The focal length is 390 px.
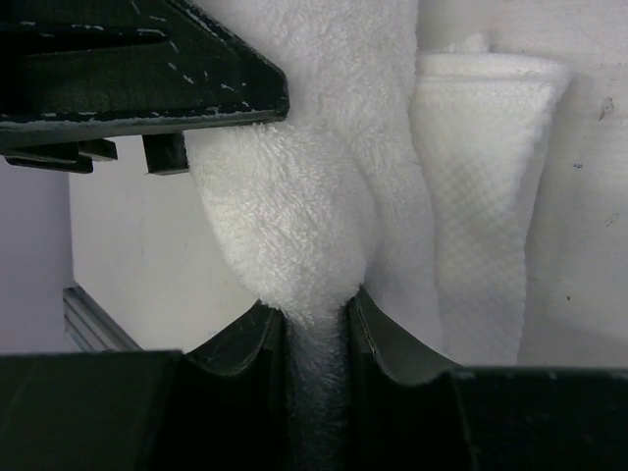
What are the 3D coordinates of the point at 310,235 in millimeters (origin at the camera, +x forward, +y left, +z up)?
(111, 3, 2)

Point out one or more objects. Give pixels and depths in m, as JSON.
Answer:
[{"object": "white towel", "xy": [285, 216], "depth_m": 0.110}]

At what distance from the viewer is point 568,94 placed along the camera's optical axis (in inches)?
5.32

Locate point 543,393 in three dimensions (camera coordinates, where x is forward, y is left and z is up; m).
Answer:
(0.032, -0.018, -0.013)

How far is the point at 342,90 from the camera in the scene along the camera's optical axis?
123 millimetres

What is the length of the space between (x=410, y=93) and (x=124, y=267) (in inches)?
16.02

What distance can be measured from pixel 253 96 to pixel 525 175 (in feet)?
0.332

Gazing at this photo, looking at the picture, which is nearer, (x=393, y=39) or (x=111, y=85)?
(x=111, y=85)

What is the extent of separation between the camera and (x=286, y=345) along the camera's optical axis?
0.113 meters

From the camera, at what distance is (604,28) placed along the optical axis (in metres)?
0.127

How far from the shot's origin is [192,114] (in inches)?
4.01

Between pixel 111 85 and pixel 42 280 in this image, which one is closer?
pixel 111 85

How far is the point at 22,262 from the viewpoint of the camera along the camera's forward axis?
574 mm

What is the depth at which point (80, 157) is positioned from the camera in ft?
0.533

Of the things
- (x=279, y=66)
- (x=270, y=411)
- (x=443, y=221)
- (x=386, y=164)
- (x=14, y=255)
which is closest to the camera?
(x=270, y=411)

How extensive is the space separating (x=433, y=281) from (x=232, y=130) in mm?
98

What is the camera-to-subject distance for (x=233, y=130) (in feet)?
0.374
